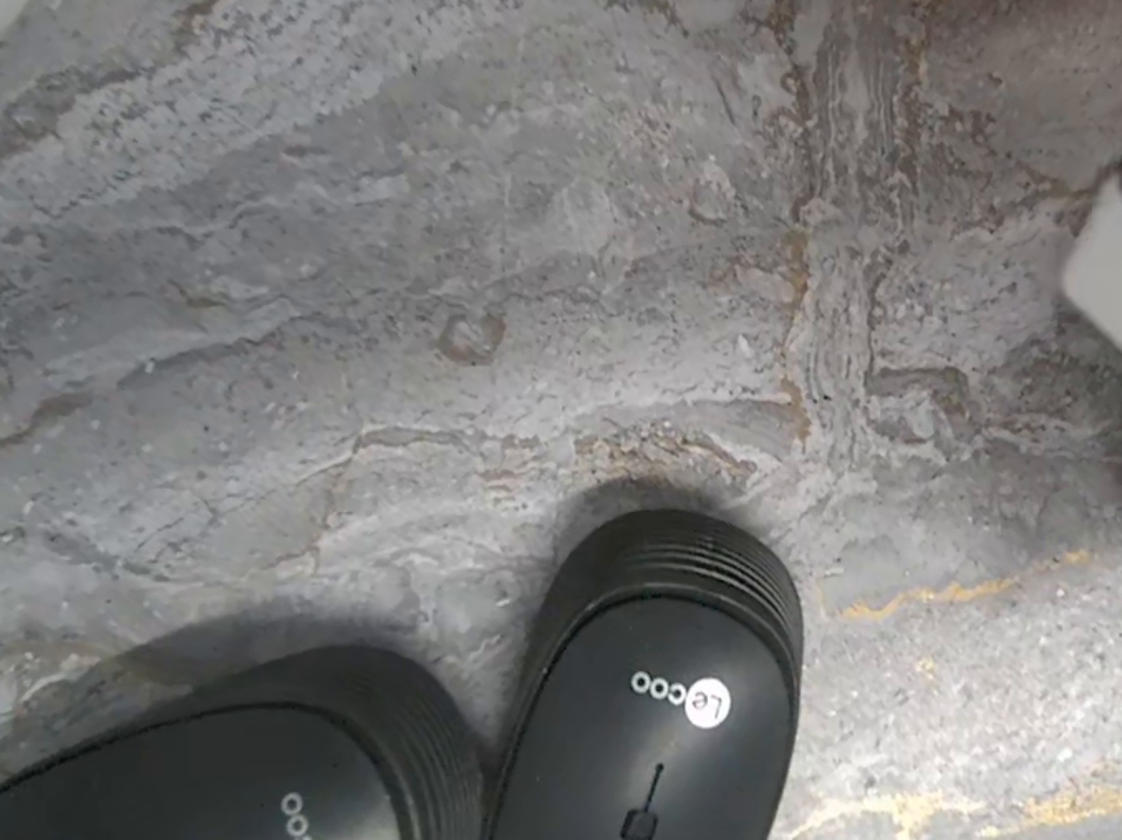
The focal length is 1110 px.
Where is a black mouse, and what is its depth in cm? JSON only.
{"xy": [660, 676], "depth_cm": 21.9}
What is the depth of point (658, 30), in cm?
25.3
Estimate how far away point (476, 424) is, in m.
0.24
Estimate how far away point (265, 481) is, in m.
0.24
